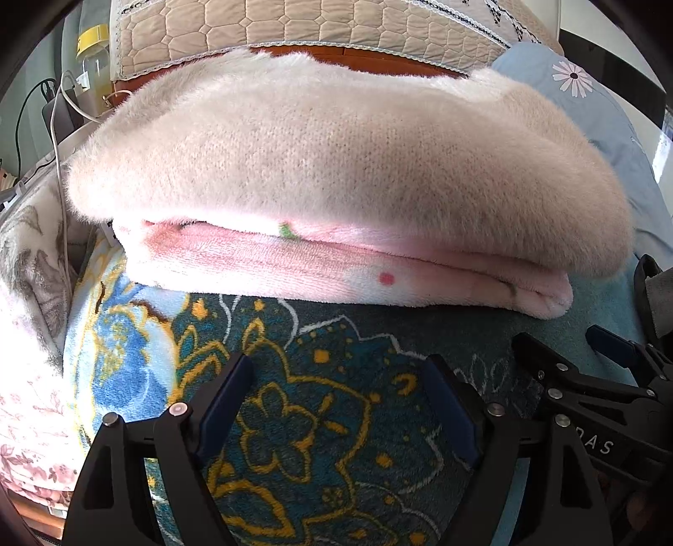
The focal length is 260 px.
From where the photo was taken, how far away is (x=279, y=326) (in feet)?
0.361

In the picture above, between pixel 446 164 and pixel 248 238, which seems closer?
pixel 446 164

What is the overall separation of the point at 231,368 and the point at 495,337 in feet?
0.411

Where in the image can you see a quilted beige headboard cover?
[294,25]

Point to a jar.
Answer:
(95, 55)

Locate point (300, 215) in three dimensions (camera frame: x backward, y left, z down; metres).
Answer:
(-0.088, 0.012, -0.026)

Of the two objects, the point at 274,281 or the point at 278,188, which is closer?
the point at 278,188

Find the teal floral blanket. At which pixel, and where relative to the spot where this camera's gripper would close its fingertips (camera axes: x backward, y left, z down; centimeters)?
(294, 403), offset (4.0, 1.5, 0.9)

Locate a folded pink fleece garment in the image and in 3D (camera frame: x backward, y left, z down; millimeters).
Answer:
(336, 167), at (-75, -1, -38)

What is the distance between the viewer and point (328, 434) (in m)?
0.085

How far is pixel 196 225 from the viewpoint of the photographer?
0.103 m

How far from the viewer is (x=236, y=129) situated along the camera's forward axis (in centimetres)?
7.3

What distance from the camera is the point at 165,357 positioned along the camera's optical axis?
0.310ft

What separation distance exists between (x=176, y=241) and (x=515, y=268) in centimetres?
15.9

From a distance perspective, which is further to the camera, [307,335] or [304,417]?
[307,335]

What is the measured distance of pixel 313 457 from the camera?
0.079 meters

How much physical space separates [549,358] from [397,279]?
0.080 m

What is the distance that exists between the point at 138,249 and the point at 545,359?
0.196m

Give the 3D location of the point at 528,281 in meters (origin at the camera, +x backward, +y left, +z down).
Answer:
(-0.104, -0.099, -0.004)

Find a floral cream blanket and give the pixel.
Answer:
(30, 294)

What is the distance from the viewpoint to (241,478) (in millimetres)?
71

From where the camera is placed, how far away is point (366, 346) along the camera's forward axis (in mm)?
108
